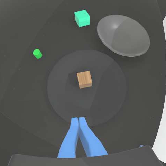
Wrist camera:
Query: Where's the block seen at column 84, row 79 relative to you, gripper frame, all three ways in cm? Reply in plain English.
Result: The displacement from the fingertips to the block seen at column 84, row 79 in the end-effector frame is 2.3 cm to the right, 2.1 cm up and 12.0 cm forward.
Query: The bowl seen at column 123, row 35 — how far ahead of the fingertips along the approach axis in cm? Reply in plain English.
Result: Along where the gripper points, the separation between its tips and the bowl seen at column 123, row 35 is 21.6 cm.
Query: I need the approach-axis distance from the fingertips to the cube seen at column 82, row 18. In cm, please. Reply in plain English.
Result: Looking down the gripper's axis, the fingertips are behind the cube seen at column 82, row 18 by 23.5 cm.
